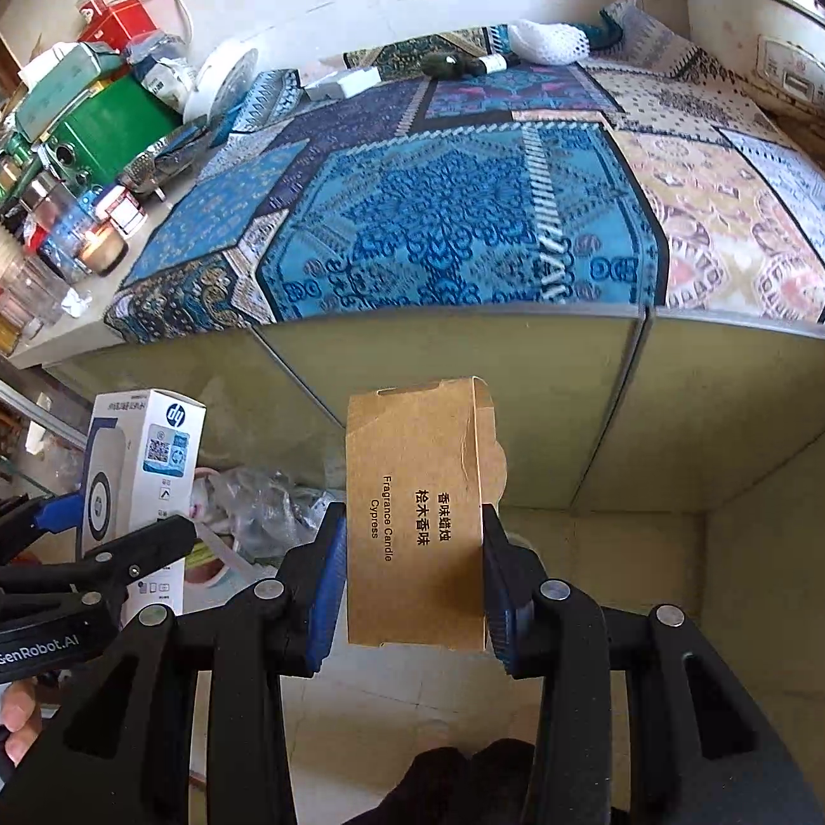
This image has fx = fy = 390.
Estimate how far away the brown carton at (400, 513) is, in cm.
11.4
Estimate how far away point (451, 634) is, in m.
0.10
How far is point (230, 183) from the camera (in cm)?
33.9
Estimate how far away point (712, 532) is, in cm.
57.0
